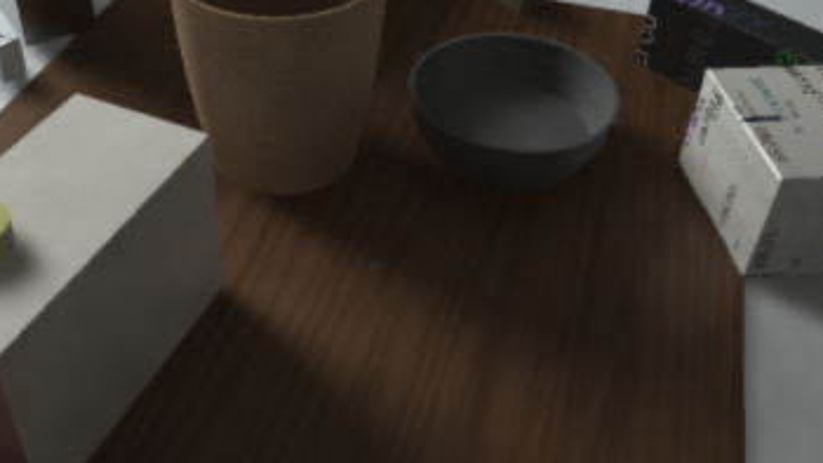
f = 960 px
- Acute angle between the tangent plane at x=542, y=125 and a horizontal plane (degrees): 0
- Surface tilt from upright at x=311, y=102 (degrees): 6
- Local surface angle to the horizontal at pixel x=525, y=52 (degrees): 78
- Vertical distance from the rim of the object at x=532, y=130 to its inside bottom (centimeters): 2.3
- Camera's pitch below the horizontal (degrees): 43
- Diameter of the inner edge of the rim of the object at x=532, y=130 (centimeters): 9.1
